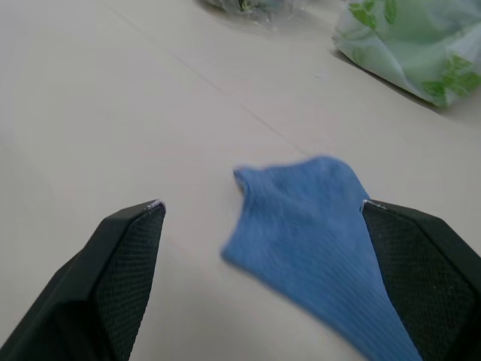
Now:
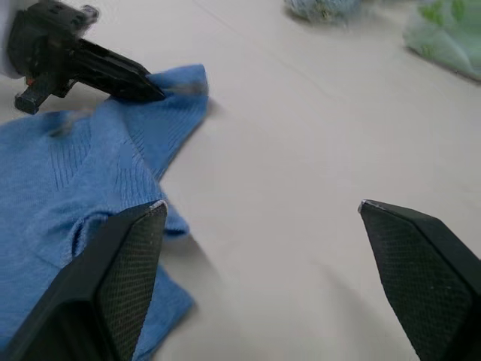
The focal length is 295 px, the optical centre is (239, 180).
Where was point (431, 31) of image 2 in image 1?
[363, 34]
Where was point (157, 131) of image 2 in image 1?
out of view
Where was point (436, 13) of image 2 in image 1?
[368, 13]
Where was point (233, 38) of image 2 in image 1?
[120, 29]
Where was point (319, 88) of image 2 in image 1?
[238, 106]
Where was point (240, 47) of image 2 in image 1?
[128, 42]
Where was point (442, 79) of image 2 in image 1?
[379, 92]
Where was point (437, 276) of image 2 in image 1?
on the gripper
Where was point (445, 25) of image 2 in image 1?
[377, 29]
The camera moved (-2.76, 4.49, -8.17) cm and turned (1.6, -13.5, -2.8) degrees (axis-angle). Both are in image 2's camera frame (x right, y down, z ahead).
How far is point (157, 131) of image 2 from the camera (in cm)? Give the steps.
Same point in image 1: out of view, so can't triangulate
Depth by eye ≈ 22.8 cm
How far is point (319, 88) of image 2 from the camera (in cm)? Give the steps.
Same point in image 1: (238, 106)
Lens distortion: small
Without the rotation = (238, 106) rotated by (-1.6, 13.5, 2.8) degrees = (312, 114)
Disparity in y = 114 − 88 = 26 px
Pixels from centre = 114 − 180 = -66 px
Depth = (focal length × move down − pixels from centre × move ahead) ÷ disparity = (295 × 4.49 − (-66) × (-8.17)) ÷ 26 = (1324.55 − 539.22) ÷ 26 = 785.33 ÷ 26 = 30.2 cm
